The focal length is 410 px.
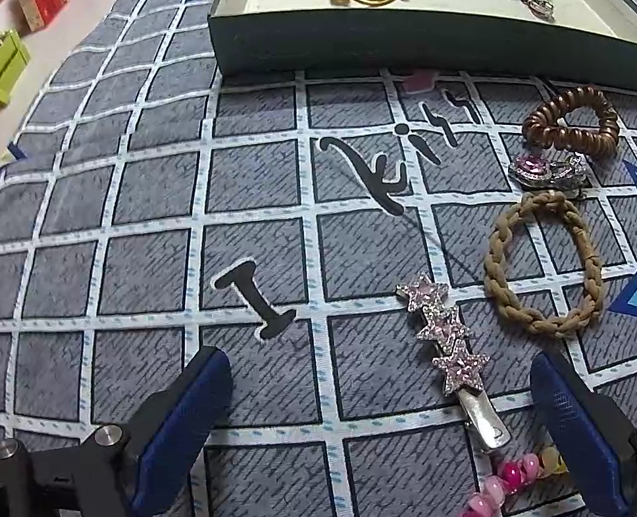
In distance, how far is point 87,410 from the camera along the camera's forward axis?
118 millimetres

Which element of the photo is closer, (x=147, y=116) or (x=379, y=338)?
(x=379, y=338)

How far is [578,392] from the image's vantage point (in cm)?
8.1

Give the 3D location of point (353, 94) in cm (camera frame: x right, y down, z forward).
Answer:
(1.5, -7.7, 18.1)

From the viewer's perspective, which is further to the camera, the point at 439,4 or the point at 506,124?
the point at 439,4

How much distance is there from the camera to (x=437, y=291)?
0.13m

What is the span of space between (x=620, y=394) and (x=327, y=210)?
127 millimetres

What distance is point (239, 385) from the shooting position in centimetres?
12.1

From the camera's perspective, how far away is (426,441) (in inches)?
4.30

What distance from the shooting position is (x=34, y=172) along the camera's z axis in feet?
0.57

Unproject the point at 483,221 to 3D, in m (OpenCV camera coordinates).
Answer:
(0.062, -0.014, 0.144)

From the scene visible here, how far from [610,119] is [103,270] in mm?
240

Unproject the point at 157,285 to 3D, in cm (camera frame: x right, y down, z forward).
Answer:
(-5.8, 1.0, 13.9)

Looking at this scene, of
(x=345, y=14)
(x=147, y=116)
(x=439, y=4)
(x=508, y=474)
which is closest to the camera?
(x=508, y=474)

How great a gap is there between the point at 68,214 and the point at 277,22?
129 millimetres

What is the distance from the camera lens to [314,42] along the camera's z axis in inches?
6.95

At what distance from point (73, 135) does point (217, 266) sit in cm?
12.6

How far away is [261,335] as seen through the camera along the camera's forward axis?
129 mm

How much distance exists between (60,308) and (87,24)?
74.24 inches

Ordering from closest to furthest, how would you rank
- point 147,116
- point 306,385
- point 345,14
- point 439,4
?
point 306,385 → point 345,14 → point 147,116 → point 439,4

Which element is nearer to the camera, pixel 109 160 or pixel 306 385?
pixel 306 385

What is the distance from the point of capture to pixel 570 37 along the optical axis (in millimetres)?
159

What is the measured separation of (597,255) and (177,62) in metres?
0.23
